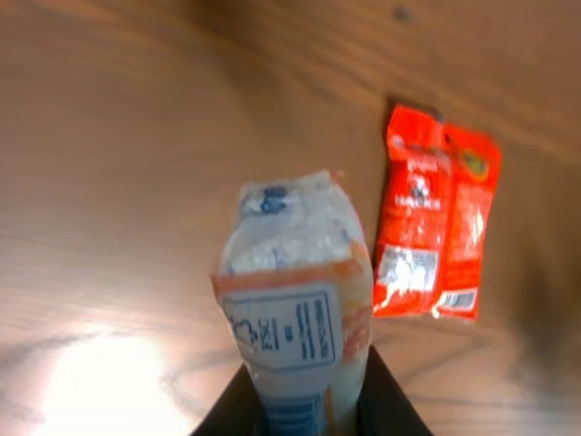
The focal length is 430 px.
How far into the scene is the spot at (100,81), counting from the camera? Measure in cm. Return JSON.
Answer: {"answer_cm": 26.2}
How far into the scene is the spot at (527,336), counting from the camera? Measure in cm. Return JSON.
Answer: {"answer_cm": 42.4}
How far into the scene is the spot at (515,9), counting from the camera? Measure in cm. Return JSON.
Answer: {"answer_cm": 36.4}
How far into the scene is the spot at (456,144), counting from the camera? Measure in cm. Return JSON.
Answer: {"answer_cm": 34.0}
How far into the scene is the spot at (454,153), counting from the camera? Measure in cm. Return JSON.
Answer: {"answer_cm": 33.2}
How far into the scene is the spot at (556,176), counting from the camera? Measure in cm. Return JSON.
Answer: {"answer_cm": 40.9}
